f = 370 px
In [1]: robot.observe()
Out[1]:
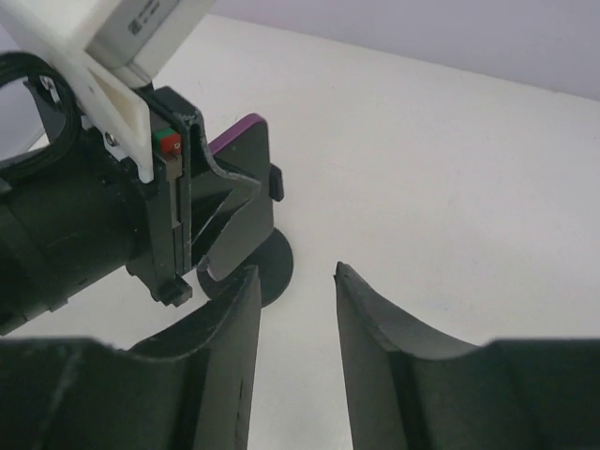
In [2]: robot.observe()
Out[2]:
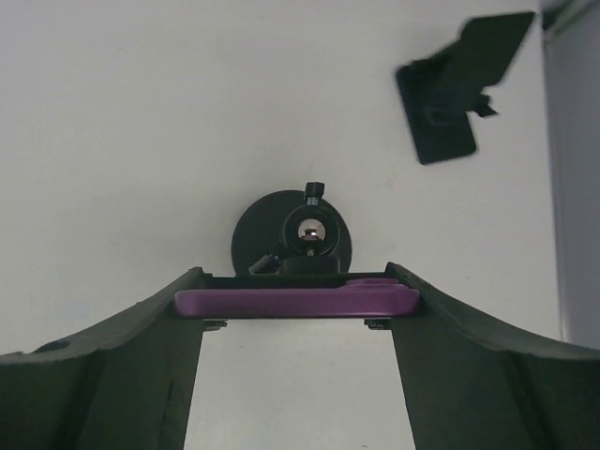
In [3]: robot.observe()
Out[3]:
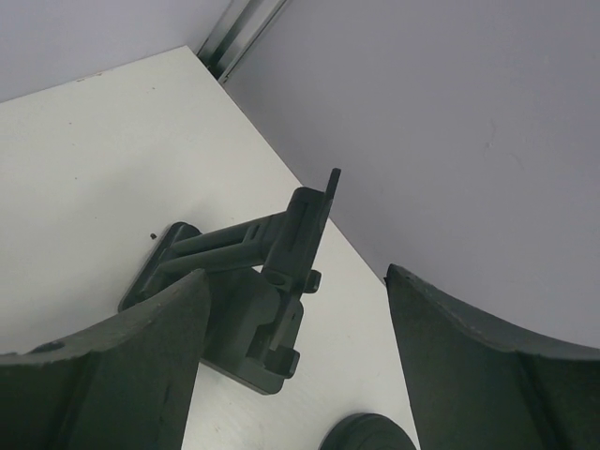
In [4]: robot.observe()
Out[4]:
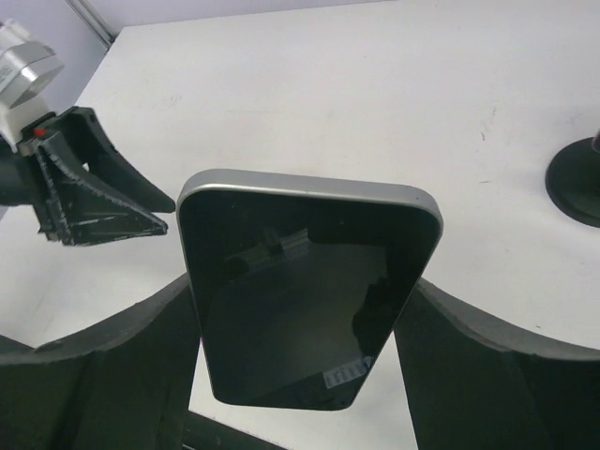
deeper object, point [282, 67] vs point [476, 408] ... point [282, 67]
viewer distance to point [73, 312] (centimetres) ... 53.4
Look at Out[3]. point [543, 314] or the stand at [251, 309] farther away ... point [543, 314]
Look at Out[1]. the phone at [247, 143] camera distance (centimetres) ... 21.0
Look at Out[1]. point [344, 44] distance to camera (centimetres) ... 62.2
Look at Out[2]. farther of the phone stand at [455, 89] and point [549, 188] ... point [549, 188]
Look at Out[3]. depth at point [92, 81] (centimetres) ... 24.0
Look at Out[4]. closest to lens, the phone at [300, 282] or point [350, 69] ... phone at [300, 282]
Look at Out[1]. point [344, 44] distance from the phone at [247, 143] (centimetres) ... 50.3
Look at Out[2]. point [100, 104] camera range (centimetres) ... 35.8
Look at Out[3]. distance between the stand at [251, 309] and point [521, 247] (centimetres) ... 25.0
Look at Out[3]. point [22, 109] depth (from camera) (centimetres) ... 20.6
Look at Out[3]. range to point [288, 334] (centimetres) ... 25.6
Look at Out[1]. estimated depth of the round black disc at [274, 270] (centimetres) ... 41.3
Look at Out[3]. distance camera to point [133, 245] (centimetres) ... 21.9
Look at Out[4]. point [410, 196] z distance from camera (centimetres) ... 9.3
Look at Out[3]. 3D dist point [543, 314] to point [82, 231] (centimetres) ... 40.1
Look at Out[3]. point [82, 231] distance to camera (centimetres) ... 20.4
